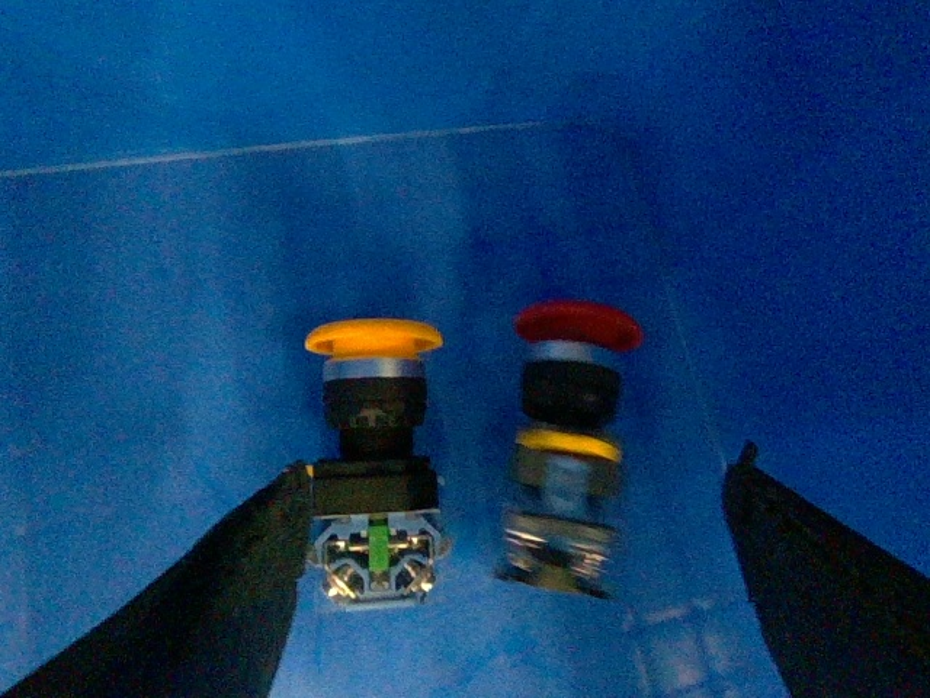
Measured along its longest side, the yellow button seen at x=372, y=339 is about 1.6 inches.
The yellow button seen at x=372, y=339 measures 0.4 inches across.
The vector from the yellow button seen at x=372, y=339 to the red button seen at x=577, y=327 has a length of 2.4 inches.
